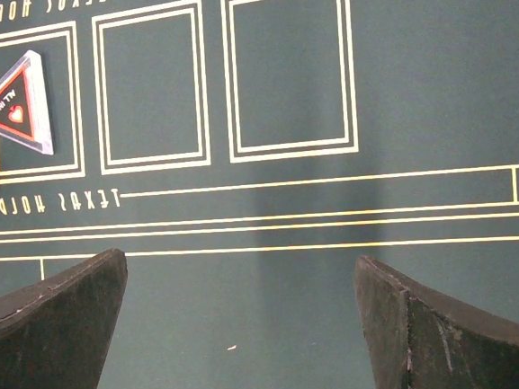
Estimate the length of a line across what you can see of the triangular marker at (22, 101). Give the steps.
Physical size ~ 5.9 cm
Edges: (7, 137), (41, 60)
Size in the image = sqrt((41 - 7)**2 + (137 - 60)**2) = 84 px
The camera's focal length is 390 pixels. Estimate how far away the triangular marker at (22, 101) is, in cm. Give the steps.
Depth = focal length * physical size / size in the image = 390 * 5.9 / 84 = 27.4 cm
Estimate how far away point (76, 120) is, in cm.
26.6
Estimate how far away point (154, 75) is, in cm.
25.3
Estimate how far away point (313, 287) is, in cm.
23.6
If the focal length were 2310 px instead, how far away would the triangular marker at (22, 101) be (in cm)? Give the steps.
Depth = focal length * physical size / size in the image = 2310 * 5.9 / 84 = 162.2 cm
